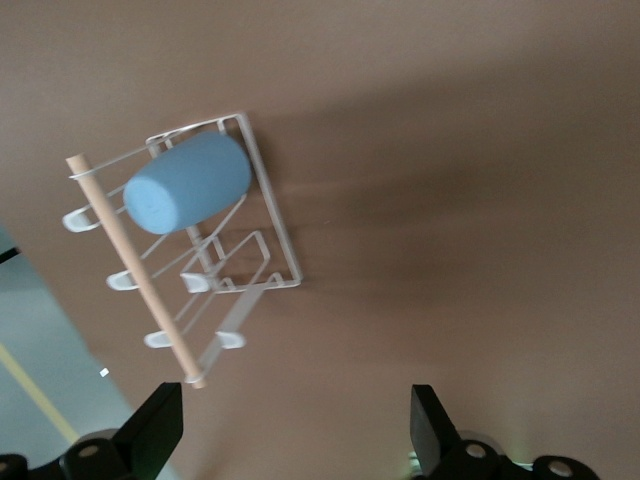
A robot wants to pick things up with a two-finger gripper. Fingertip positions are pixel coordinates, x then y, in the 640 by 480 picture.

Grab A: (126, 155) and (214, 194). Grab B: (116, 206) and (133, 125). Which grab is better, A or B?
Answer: A

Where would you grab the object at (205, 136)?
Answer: [[159, 145], [173, 237]]

